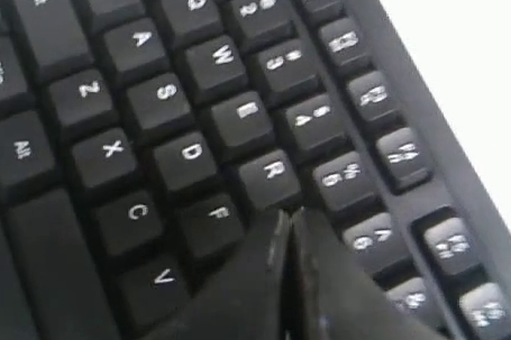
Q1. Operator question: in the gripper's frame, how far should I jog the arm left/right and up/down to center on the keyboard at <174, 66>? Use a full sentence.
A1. To center the keyboard at <174, 66> on the tool axis, the gripper moves 3.2 cm left and 3.3 cm up.

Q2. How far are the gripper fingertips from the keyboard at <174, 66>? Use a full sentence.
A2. The keyboard at <174, 66> lies roughly 7.3 cm from the fingertips.

